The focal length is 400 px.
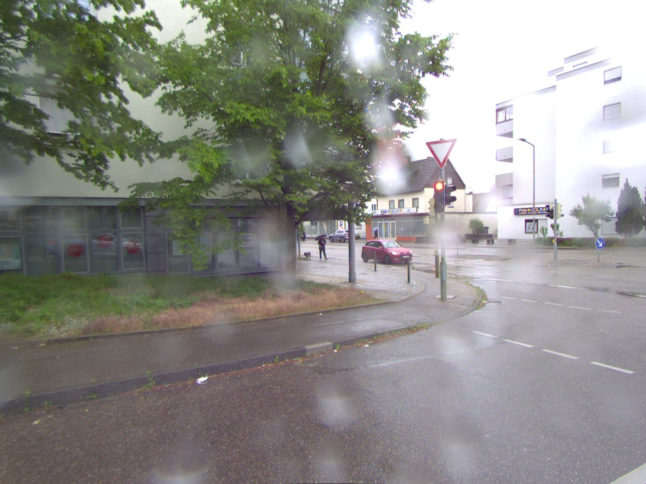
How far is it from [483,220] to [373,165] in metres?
46.4

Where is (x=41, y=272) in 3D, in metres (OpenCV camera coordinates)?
(-6.44, 0.68, 9.27)

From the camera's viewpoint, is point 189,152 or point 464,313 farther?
point 464,313

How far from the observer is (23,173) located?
9.77 m

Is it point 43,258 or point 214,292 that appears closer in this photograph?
point 214,292

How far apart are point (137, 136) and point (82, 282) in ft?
13.0

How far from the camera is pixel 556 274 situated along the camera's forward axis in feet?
52.5

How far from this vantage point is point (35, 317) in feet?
18.4

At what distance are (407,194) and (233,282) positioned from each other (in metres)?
45.1

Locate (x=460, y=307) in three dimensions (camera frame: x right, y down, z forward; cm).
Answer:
(342, 156, 982)

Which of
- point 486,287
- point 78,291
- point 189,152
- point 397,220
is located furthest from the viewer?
point 397,220

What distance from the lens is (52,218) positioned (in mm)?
10268

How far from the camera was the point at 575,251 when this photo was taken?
25.2 meters

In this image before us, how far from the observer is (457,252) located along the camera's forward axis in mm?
27291

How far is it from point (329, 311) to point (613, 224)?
30742mm

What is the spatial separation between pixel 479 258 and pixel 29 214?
21891mm

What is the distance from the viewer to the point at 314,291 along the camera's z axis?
9.50 m

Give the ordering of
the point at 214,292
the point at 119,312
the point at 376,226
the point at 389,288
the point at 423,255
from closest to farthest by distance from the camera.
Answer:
the point at 119,312
the point at 214,292
the point at 389,288
the point at 423,255
the point at 376,226

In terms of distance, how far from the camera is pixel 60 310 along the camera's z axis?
6195 mm

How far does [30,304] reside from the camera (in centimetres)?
666

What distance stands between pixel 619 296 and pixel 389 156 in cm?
763

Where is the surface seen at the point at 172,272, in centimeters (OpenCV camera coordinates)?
(-403, 78, 1074)

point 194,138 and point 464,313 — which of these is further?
point 464,313
